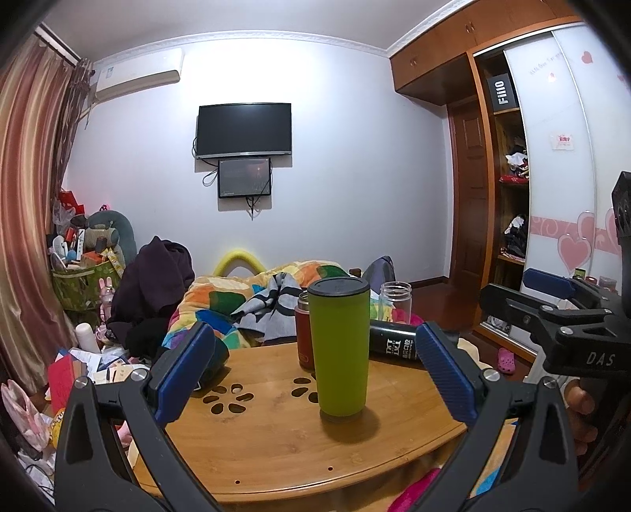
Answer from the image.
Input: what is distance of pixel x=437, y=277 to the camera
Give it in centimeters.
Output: That's 251.1 cm.
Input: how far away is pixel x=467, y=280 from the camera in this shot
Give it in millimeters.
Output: Somewhere near 2207 mm.
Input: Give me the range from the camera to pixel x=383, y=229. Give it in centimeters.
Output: The camera is 217.9 cm from pixel x=383, y=229.
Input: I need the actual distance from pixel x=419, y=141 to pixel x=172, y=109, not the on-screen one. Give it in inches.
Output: Looks like 91.2 in.
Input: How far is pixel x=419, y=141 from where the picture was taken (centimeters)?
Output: 212.2 cm or so.
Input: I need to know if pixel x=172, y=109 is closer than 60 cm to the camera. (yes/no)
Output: no
